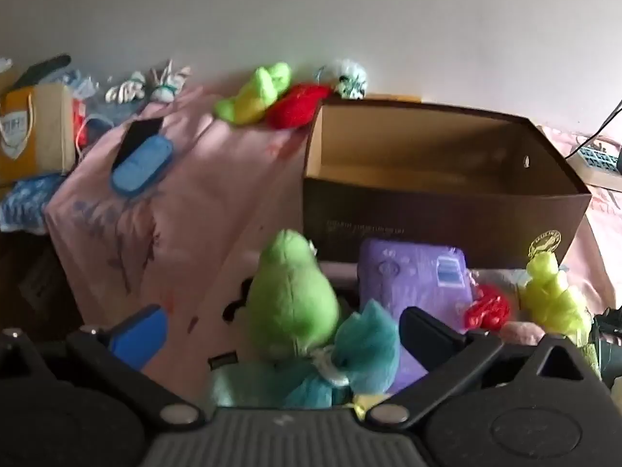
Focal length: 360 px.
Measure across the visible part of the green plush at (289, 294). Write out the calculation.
Real span ≈ 7.0 cm
Endpoints: (248, 314), (325, 277)
Span in pixels = √((325 − 248)² + (314 − 277)²) = 85 px
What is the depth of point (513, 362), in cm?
7.8
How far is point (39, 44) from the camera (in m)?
0.875
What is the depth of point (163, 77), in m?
0.816
